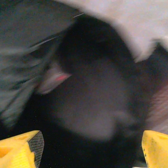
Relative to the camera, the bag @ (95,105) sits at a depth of 29.4cm.
